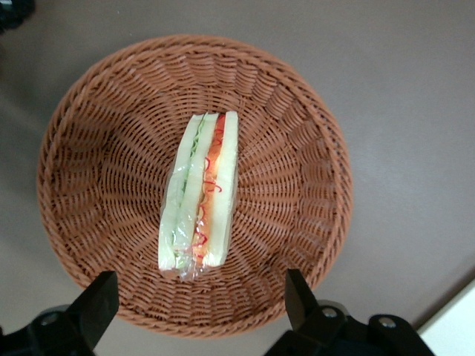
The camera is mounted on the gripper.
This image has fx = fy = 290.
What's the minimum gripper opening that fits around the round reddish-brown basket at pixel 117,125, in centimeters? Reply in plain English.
The breadth of the round reddish-brown basket at pixel 117,125 is about 28.9 centimeters.

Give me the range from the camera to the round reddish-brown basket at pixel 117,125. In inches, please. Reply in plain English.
The round reddish-brown basket at pixel 117,125 lies at roughly 11.5 inches from the camera.

